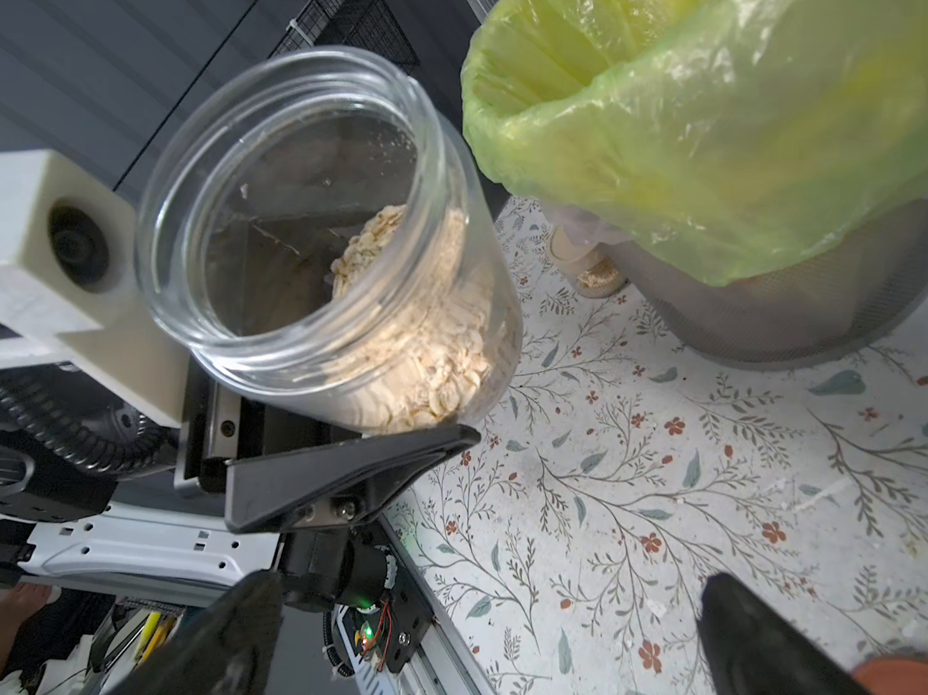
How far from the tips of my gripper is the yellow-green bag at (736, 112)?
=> Approximately 17.4cm.
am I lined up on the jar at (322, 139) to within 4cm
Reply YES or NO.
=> NO.
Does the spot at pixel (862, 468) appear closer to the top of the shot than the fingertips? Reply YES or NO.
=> YES.
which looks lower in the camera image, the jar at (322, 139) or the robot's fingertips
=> The robot's fingertips.
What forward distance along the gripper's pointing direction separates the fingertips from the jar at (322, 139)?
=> Approximately 7.1cm.
